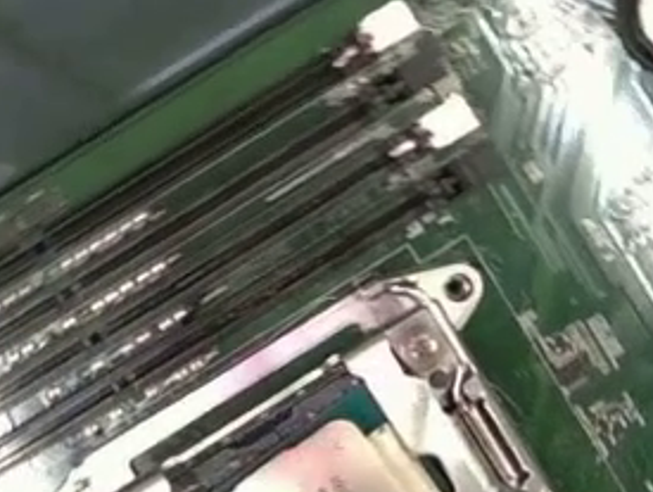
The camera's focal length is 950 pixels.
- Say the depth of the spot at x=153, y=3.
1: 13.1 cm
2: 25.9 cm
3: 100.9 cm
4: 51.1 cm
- 1: 13.1 cm
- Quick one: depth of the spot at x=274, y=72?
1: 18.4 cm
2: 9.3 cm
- 1: 18.4 cm
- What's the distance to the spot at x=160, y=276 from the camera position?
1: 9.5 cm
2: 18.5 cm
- 2: 18.5 cm
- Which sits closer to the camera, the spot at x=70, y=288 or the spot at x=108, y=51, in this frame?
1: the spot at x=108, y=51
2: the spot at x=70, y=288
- 1: the spot at x=108, y=51
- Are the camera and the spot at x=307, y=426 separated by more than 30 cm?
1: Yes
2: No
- 2: No
